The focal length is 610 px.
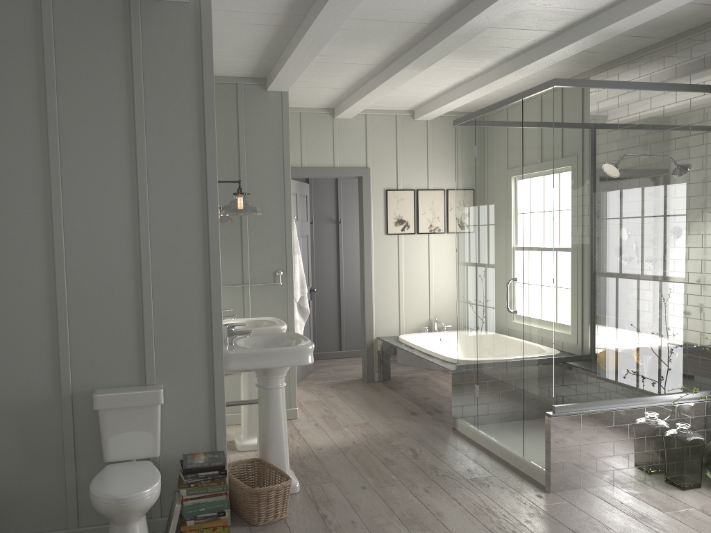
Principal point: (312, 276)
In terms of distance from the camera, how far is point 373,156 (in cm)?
622

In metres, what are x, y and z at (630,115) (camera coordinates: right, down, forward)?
(1.85, -0.93, 3.57)

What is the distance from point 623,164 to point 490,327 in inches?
52.5

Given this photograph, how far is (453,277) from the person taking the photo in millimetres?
6506

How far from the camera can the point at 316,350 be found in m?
7.55

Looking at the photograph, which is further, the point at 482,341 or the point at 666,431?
the point at 482,341

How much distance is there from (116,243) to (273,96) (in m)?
2.39

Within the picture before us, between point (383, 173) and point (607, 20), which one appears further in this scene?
point (383, 173)

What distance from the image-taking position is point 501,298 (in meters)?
4.06

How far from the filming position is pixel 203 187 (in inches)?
122

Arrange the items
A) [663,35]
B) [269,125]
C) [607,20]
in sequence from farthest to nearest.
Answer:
[269,125] > [663,35] > [607,20]

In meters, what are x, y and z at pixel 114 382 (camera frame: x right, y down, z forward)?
(-0.99, 0.53, 3.06)

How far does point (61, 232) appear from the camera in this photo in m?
2.95

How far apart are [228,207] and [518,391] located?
2183 millimetres

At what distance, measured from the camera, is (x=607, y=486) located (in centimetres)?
361

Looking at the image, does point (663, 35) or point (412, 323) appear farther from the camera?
point (412, 323)

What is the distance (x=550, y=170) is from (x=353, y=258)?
13.8ft

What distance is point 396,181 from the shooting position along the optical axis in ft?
20.7

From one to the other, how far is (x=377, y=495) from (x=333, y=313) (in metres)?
4.10

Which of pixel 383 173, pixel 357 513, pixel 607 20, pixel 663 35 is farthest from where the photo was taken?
pixel 383 173

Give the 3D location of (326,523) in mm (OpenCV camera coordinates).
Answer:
(73, 1303, 3228)

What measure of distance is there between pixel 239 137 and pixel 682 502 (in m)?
3.82

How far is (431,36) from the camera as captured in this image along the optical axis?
3888 millimetres
